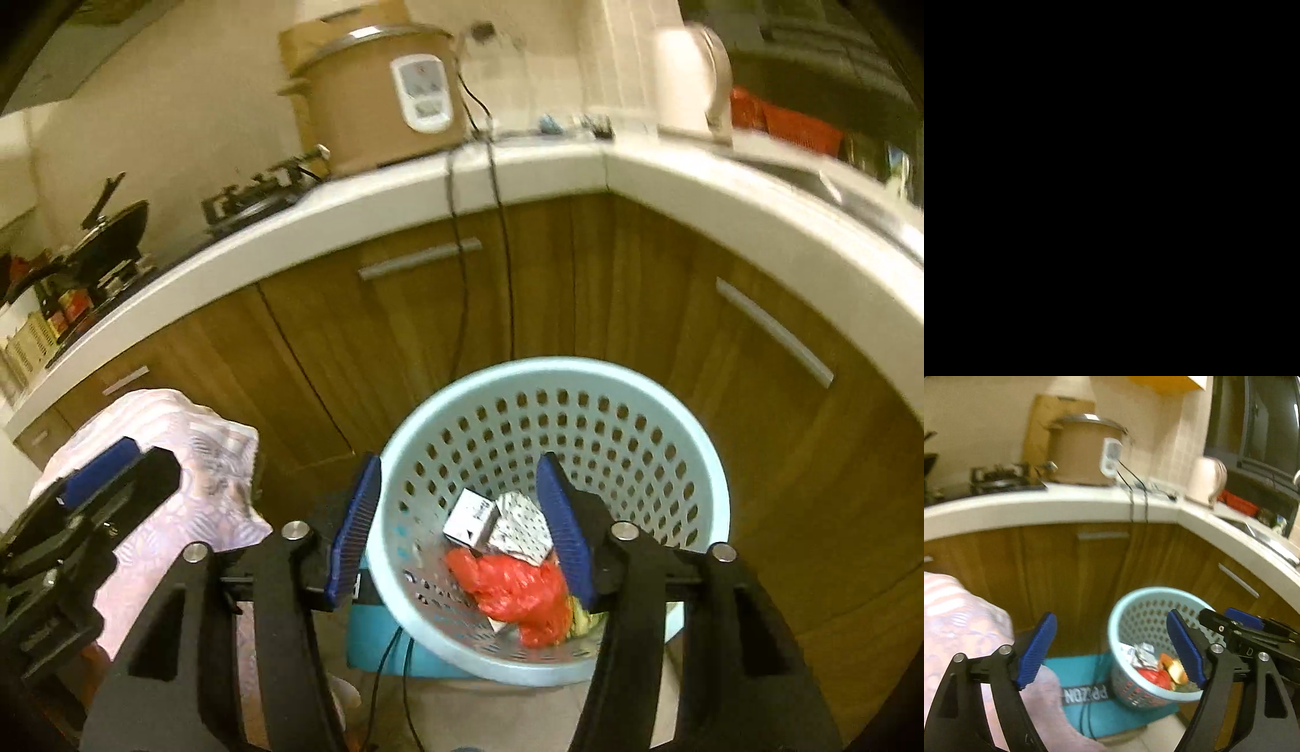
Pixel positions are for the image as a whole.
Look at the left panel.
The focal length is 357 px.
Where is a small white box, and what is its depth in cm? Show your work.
Pixel: (471, 515)
Edge pixels: (450, 510), (492, 531)
Apparent size = √((492 - 450)² + (531 - 510)²) = 47 px
Physical size ≈ 4.7 cm
Distance = focal length · physical size / apparent size = 357 · 4.7 / 47 = 35.7 cm
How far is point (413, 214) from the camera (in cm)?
35.0
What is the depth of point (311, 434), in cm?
53.7
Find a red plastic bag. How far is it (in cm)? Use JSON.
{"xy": [519, 590], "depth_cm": 28.5}
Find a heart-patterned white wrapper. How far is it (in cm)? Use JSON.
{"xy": [519, 530], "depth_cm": 33.7}
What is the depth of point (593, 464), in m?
0.377
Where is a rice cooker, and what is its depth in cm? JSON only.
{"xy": [381, 92], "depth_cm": 37.0}
